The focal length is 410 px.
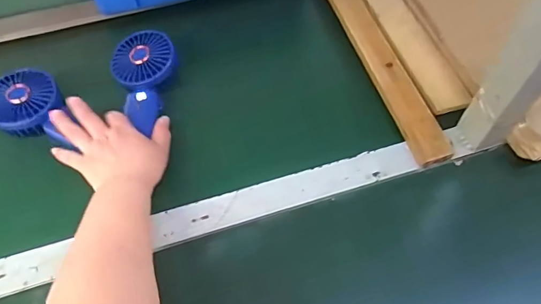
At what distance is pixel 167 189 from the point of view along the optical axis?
2.100 feet

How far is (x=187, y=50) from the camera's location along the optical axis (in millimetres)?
678

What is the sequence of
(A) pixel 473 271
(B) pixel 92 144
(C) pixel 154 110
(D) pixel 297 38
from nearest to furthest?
1. (B) pixel 92 144
2. (C) pixel 154 110
3. (A) pixel 473 271
4. (D) pixel 297 38

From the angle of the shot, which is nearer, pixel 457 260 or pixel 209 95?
pixel 457 260

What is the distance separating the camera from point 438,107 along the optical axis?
1.733 feet

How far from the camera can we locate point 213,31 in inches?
27.08

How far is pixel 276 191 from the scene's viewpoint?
478mm

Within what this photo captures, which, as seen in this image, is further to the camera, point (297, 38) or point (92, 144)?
point (297, 38)

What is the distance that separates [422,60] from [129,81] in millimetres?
399

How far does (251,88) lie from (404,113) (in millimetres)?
243

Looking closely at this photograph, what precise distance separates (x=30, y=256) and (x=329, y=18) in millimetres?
515

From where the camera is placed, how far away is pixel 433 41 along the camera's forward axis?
583mm

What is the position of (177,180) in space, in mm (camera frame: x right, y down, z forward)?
(-144, 43, 644)

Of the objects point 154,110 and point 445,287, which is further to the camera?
point 445,287

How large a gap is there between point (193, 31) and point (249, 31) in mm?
97

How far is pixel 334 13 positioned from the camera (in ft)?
2.080

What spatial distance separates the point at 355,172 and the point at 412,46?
9.06 inches

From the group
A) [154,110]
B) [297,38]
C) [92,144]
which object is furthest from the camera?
[297,38]

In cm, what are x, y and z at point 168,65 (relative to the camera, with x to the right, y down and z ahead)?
(-13.4, -11.4, 53.9)

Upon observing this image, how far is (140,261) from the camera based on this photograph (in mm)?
360

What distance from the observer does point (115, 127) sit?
0.479 metres

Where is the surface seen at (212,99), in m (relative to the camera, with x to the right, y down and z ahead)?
(-0.091, -0.084, 0.649)
